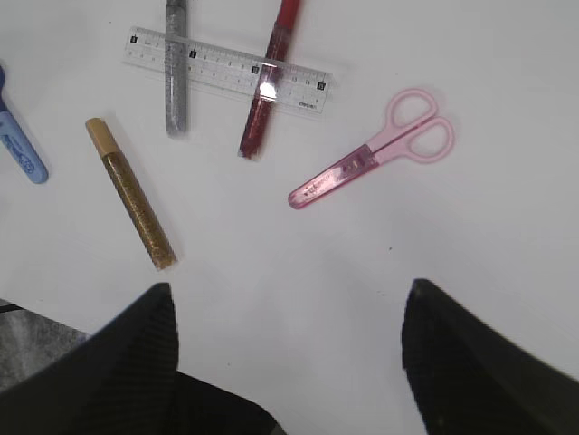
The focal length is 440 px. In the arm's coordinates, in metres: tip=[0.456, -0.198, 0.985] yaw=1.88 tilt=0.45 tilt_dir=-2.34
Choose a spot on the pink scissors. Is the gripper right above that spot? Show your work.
Pink scissors: at (391, 144)
Going straight down, the gripper lands at: (344, 227)
Gap right in the image ~ 0.031 m
Gap up in the image ~ 0.058 m
Image right, in the arm's axes = (cos(yaw), sin(yaw)) = (cos(1.88), sin(1.88)) = (-0.304, 0.953)
Image up, in the arm's axes = (-sin(yaw), cos(yaw)) = (-0.953, -0.304)
Move = gap right * image right + gap up * image up = 0.031 * (-0.304, 0.953) + 0.058 * (-0.953, -0.304) = (-0.065, 0.012) m
Goal = tip + move = (0.456, -0.198) + (-0.065, 0.012) = (0.391, -0.186) m
Distance to move = sqrt((-0.065)**2 + 0.012**2) = 0.066 m
Lined up (within 0.02 m)? 0.066 >= 0.02, so no
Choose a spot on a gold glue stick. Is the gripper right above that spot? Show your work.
Gold glue stick: at (154, 237)
Going straight down, the gripper lands at: (344, 227)
Gap right in the image ~ -0.143 m
Gap up in the image ~ -0.009 m
Image right, in the arm's axes = (cos(yaw), sin(yaw)) = (cos(1.88), sin(1.88)) = (-0.304, 0.953)
Image up, in the arm's axes = (-sin(yaw), cos(yaw)) = (-0.953, -0.304)
Move = gap right * image right + gap up * image up = -0.143 * (-0.304, 0.953) + (-0.009) * (-0.953, -0.304) = (0.052, -0.134) m
Goal = tip + move = (0.456, -0.198) + (0.052, -0.134) = (0.508, -0.332) m
Distance to move = sqrt(0.052**2 + (-0.134)**2) = 0.144 m
Lined up (within 0.02 m)? 0.144 >= 0.02, so no
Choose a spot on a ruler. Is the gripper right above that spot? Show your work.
Ruler: at (228, 70)
Going straight down, the gripper lands at: (344, 227)
Gap right in the image ~ -0.085 m
Gap up in the image ~ 0.114 m
Image right, in the arm's axes = (cos(yaw), sin(yaw)) = (cos(1.88), sin(1.88)) = (-0.304, 0.953)
Image up, in the arm's axes = (-sin(yaw), cos(yaw)) = (-0.953, -0.304)
Move = gap right * image right + gap up * image up = -0.085 * (-0.304, 0.953) + 0.114 * (-0.953, -0.304) = (-0.083, -0.116) m
Goal = tip + move = (0.456, -0.198) + (-0.083, -0.116) = (0.373, -0.314) m
Distance to move = sqrt((-0.083)**2 + (-0.116)**2) = 0.143 m
Lined up (within 0.02 m)? 0.143 >= 0.02, so no
